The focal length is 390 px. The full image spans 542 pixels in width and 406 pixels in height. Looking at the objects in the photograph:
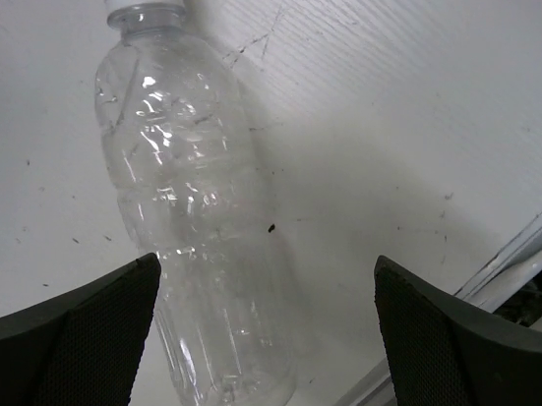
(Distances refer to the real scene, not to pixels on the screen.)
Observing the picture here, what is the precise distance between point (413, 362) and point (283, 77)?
0.14m

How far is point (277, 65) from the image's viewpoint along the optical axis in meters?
0.19

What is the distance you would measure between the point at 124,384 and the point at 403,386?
0.08 m

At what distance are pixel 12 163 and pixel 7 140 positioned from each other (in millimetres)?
14

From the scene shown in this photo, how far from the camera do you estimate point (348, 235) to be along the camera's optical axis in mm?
206

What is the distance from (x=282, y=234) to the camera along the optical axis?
21.2 centimetres

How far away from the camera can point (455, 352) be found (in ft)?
0.25

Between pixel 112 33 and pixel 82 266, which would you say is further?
pixel 82 266

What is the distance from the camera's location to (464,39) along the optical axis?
0.564 ft

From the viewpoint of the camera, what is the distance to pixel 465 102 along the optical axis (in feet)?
0.59

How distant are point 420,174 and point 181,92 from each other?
120 millimetres

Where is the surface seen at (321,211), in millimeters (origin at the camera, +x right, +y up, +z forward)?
(27, -5, 205)

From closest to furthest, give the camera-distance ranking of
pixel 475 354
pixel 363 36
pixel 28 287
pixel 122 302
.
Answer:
pixel 475 354 < pixel 122 302 < pixel 363 36 < pixel 28 287

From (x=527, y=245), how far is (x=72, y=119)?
255 mm

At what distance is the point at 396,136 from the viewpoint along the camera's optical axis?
0.617 feet

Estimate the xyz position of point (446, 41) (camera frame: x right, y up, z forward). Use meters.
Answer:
(0.079, 0.073, 0.173)

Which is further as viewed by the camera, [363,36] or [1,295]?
[1,295]

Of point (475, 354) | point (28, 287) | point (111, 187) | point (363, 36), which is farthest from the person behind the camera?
point (28, 287)

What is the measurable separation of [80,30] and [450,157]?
19.7cm

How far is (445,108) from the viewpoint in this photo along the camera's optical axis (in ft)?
0.59

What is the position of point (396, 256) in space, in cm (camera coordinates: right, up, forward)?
(6.8, -2.9, 20.4)

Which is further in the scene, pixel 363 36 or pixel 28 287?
pixel 28 287

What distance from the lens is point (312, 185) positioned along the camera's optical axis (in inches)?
7.96
